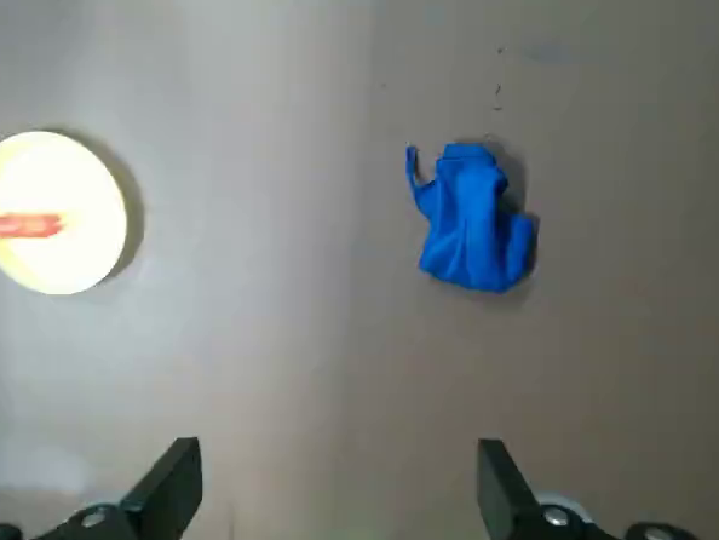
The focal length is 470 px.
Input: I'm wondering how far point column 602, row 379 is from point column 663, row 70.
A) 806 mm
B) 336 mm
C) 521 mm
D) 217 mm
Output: B
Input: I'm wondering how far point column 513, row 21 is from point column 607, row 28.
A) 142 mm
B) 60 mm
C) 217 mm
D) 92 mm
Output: D
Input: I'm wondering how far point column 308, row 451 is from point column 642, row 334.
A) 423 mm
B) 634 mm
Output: A
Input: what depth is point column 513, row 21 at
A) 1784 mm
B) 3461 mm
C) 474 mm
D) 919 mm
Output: C
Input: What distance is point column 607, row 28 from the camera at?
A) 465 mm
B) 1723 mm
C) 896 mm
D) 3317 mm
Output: A
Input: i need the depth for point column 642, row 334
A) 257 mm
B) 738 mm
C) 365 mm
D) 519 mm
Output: D
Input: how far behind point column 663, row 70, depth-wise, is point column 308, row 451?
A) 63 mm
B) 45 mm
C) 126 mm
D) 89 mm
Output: C
